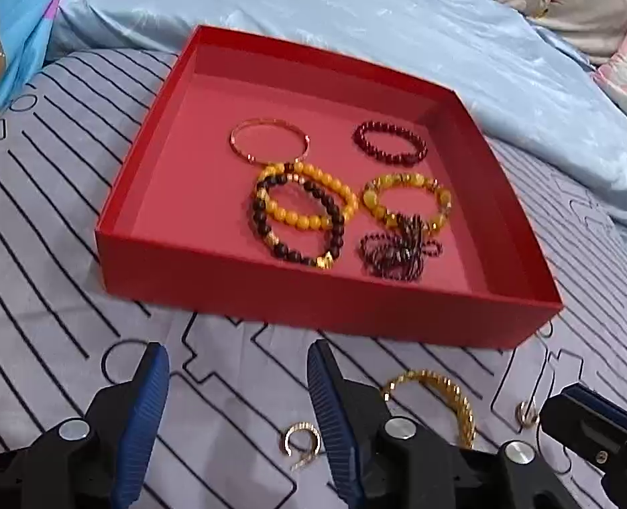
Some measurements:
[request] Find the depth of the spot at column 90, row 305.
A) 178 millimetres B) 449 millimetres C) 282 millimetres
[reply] A
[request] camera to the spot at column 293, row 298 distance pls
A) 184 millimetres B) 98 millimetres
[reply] A
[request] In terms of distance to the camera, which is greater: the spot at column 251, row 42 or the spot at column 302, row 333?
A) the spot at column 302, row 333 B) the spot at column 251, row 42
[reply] B
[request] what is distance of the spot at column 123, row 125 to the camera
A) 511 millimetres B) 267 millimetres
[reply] B
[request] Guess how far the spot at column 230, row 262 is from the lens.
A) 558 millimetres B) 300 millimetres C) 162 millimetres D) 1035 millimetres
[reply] C
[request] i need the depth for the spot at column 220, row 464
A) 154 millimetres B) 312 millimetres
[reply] A
